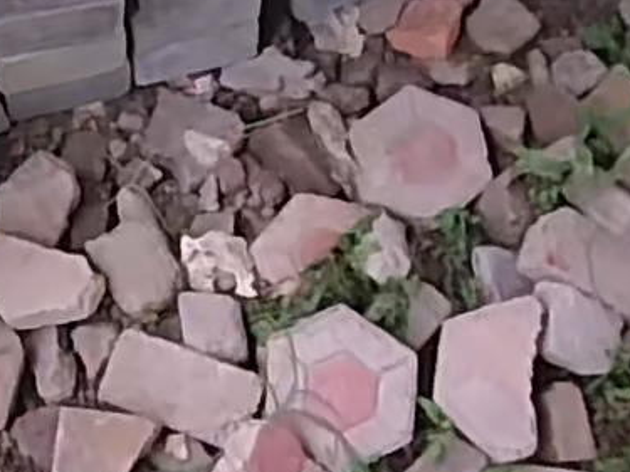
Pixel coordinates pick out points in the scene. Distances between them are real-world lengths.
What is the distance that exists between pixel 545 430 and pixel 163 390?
520mm

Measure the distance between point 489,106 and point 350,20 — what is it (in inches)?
10.10

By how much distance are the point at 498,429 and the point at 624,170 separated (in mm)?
414

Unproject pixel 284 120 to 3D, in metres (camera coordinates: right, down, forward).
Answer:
(-0.051, -0.184, 1.620)

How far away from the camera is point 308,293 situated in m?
1.510

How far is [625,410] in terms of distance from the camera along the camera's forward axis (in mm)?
1532

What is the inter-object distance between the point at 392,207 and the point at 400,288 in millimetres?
137

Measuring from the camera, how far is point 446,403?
4.875 feet

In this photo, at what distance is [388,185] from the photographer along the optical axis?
1.591 m

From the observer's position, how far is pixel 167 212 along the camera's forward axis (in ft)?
5.058

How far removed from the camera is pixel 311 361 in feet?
4.711

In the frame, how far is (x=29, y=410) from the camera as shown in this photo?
54.52 inches

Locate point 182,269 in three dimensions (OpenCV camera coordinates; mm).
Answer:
(-197, 49, 1501)

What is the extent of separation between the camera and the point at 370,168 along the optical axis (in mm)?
1593

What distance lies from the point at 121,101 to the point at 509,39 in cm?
61.9

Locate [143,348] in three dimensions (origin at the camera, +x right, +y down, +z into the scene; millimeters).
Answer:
(-240, 155, 1422)

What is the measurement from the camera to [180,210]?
154.8cm

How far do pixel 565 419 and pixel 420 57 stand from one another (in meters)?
0.579
